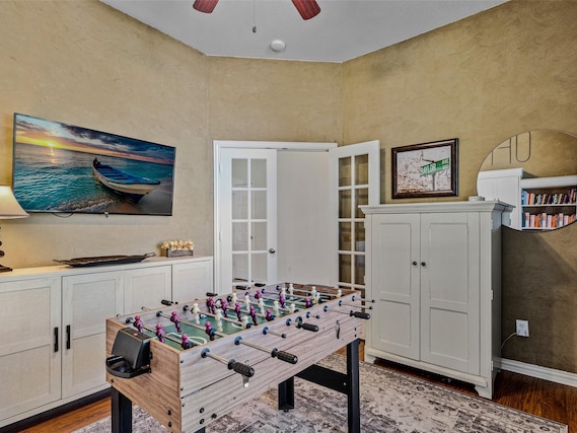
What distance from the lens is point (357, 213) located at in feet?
12.5

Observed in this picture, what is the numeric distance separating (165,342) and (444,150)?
293cm

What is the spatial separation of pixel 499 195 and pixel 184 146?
3013 millimetres

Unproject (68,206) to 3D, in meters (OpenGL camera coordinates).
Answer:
(-1.67, 0.08, -2.71)

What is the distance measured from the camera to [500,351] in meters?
2.88

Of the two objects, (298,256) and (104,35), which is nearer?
(104,35)

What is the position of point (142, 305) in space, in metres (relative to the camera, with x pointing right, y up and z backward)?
(-1.13, -0.69, -2.77)

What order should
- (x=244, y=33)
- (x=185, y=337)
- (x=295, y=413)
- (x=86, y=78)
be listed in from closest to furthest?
(x=185, y=337)
(x=295, y=413)
(x=86, y=78)
(x=244, y=33)

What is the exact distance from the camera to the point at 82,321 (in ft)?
7.99

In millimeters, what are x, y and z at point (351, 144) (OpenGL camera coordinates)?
(716, 818, -3937)

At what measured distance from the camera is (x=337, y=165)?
3926 millimetres

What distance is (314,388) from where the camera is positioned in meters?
2.63

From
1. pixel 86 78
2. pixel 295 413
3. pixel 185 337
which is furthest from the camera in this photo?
pixel 86 78

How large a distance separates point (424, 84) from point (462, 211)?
4.88ft

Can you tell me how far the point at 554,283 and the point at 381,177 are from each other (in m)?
1.78

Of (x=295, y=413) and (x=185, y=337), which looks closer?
(x=185, y=337)

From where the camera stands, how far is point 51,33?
2690 mm

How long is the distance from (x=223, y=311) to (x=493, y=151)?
2.62 meters

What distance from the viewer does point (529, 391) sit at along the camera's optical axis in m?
2.53

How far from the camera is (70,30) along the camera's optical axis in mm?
2796

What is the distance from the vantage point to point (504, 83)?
2.92 metres

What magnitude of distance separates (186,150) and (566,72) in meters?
3.40
